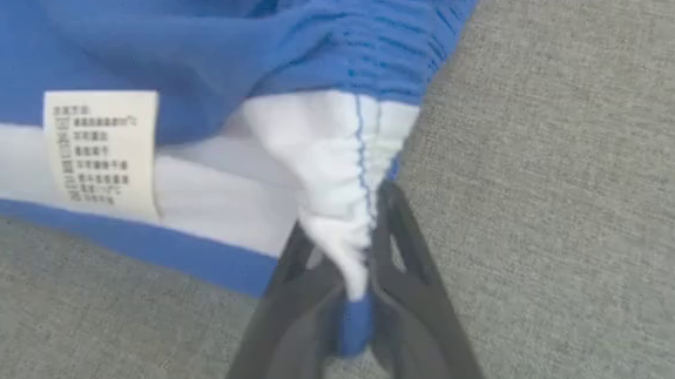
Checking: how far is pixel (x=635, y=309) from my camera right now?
14.7 cm.

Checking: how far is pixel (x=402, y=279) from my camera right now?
8.5 cm.

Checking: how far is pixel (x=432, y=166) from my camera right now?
16.7 cm.

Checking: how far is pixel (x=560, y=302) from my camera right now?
15.0 cm.

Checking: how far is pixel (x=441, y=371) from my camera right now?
7.1 cm.

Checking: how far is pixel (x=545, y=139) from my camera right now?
16.6 cm.

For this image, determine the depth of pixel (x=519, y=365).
14.6 cm.

